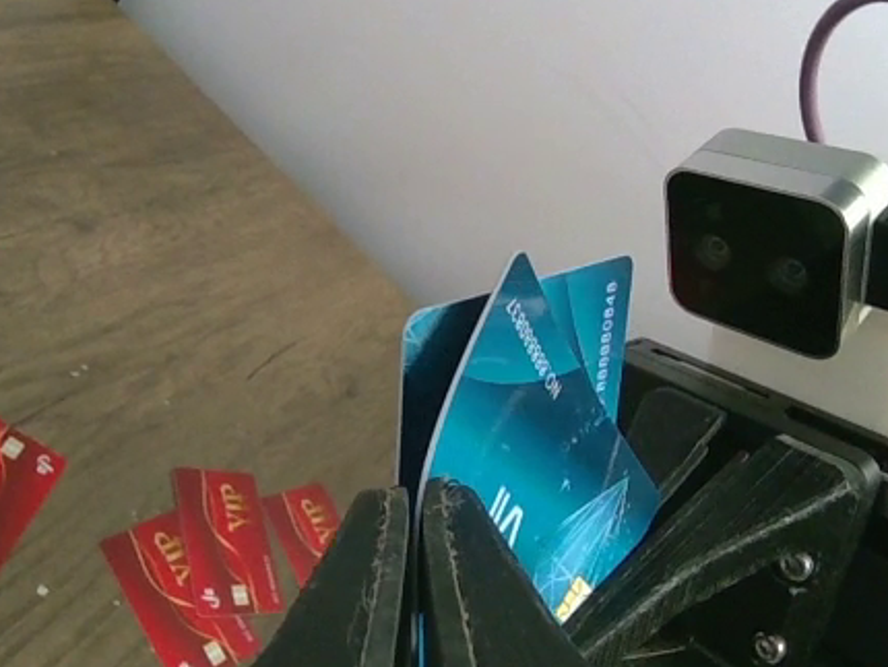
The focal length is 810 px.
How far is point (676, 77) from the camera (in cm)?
67.7
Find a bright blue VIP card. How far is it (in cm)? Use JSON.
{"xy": [529, 438], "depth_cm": 12.3}
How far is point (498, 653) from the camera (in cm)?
5.9
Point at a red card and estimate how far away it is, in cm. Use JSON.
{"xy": [234, 583], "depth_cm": 43.1}
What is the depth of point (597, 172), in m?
0.718
